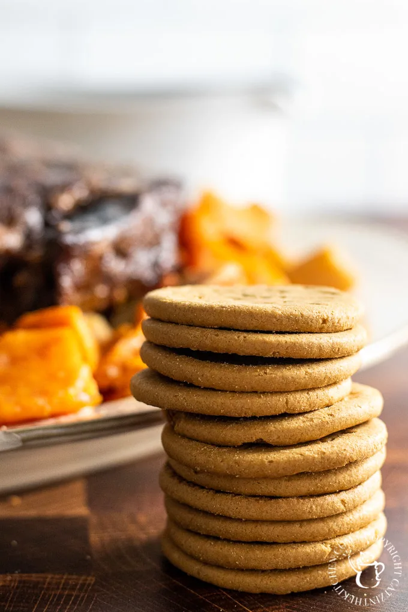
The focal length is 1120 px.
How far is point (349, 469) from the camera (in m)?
0.24
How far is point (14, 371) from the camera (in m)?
0.30
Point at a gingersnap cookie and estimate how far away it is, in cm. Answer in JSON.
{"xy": [277, 455], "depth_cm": 23.0}
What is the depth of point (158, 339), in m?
0.24
